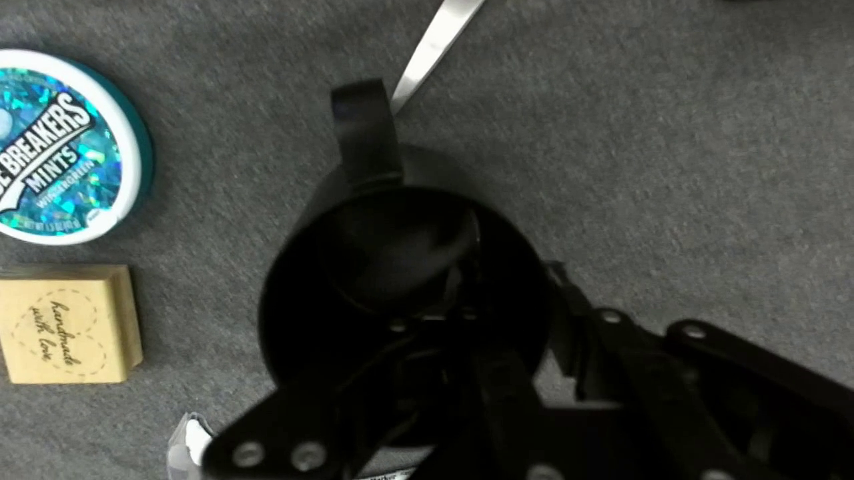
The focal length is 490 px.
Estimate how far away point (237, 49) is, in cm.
20.9
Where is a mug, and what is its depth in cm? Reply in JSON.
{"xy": [400, 249], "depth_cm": 22.7}
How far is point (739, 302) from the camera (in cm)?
27.7
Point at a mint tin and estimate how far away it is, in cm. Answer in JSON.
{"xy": [63, 150], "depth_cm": 20.0}
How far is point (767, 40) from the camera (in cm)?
22.7
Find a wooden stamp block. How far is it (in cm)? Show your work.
Position in the image: (67, 327)
Edge pixels: (71, 266), (71, 384)
Size in pixels = 384 − 266 = 118 px
Real size ≈ 5.5 cm
Distance from the camera = focal length × real size ÷ size in pixels = 490 × 5.5 ÷ 118 = 22.8 cm
